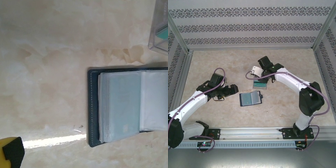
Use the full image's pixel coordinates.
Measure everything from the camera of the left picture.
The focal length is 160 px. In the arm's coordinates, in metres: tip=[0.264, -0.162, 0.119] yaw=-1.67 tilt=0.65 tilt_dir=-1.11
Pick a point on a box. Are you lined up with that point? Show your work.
Box: pixel (166, 49)
Going straight down, the gripper lands at: (48, 107)
Gap right in the picture ≈ 0.199 m
Gap up in the picture ≈ 0.075 m
Picture right, in the arm's axes = (cos(yaw), sin(yaw)) = (cos(-1.67), sin(-1.67)) = (-0.099, -0.995)
Picture up, in the arm's axes = (-sin(yaw), cos(yaw)) = (0.995, -0.099)
Move = gap right × picture right + gap up × picture up = 0.199 × (-0.099, -0.995) + 0.075 × (0.995, -0.099) = (0.055, -0.205) m
Target = tip + move = (0.264, -0.162) + (0.055, -0.205) = (0.319, -0.367) m
Length of the move = √(0.055² + (-0.205)²) = 0.212 m
Lined up (within 0.02 m)? 0.212 ≥ 0.02, so no
